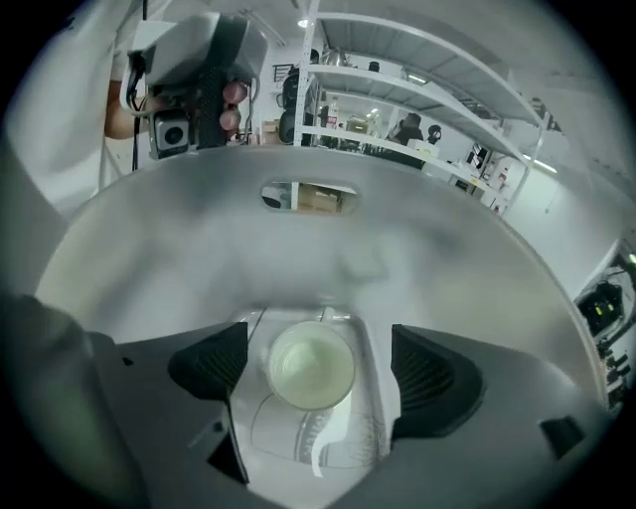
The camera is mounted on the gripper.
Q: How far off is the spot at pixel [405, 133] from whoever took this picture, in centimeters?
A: 142 cm.
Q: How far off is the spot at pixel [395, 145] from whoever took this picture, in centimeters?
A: 83 cm.
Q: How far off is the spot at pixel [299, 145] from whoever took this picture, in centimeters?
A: 94 cm.
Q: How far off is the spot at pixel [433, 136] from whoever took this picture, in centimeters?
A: 132 cm.
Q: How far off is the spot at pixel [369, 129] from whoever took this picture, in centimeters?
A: 85 cm.
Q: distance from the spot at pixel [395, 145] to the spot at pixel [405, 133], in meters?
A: Roughly 1.13 m in a straight line.
